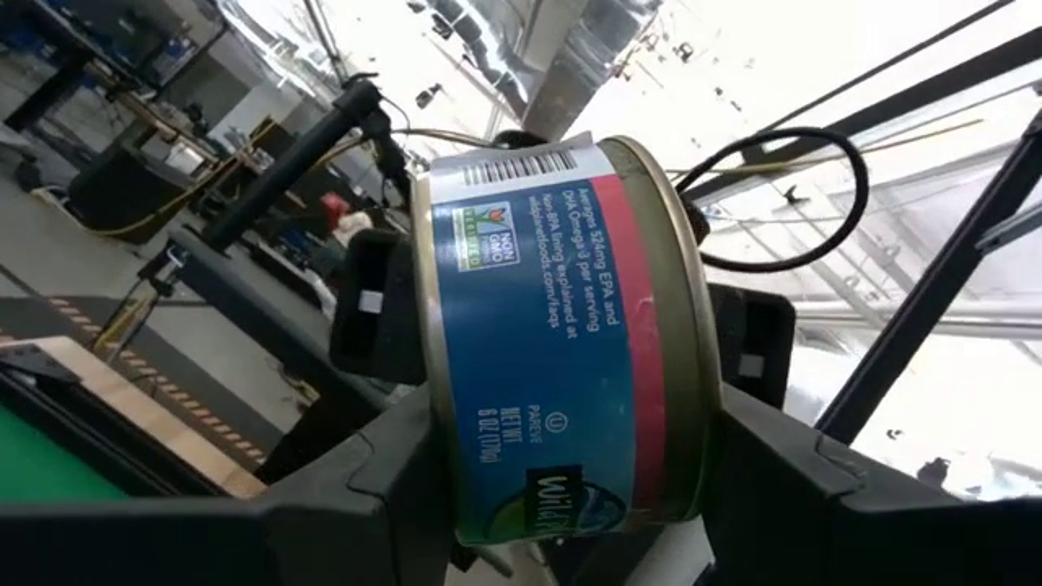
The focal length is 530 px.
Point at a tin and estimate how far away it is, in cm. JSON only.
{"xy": [573, 357], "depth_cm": 8.1}
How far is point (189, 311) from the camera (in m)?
3.41
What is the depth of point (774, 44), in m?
2.60
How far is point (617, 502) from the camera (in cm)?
8.8
